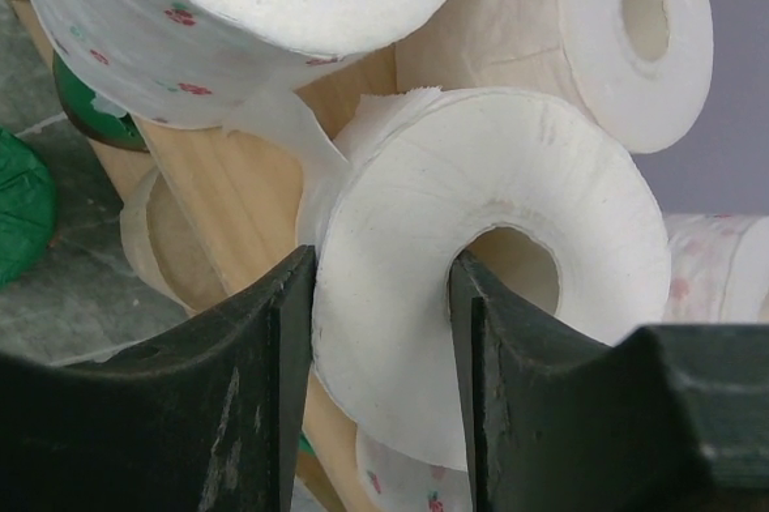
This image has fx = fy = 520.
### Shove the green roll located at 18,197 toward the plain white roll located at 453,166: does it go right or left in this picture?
right

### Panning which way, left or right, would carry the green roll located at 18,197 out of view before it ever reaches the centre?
right

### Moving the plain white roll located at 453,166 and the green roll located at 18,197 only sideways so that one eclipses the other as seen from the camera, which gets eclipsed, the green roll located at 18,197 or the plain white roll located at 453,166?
the green roll

